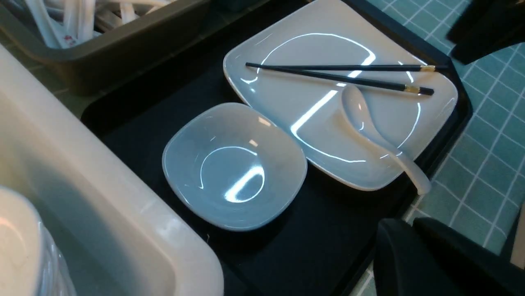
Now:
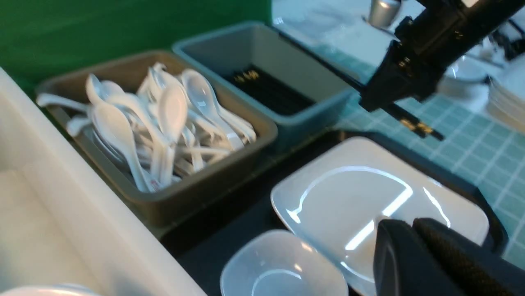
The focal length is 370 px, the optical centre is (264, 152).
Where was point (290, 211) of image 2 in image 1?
[245, 81]
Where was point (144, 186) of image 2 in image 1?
[54, 42]
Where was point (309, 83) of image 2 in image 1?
out of view
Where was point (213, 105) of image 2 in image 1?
out of view
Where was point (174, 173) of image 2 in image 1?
[96, 28]
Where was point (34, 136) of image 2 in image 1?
out of view
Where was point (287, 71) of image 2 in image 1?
out of view
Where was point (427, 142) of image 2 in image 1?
[399, 7]
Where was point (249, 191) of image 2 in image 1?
[196, 57]
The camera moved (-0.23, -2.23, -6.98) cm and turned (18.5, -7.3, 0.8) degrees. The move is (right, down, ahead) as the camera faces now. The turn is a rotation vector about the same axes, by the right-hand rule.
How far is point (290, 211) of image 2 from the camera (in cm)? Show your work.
Same point in image 1: (245, 81)
Lens distortion: small
Without the rotation = (245, 81) rotated by (-18.5, 7.3, -0.8) degrees = (292, 202)
Shift in y = 202 - 211 = -9 px, too small to triangulate
Depth: about 50.8 cm
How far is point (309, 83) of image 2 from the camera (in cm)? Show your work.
Same point in image 1: out of view, so can't triangulate
Depth: about 74.8 cm
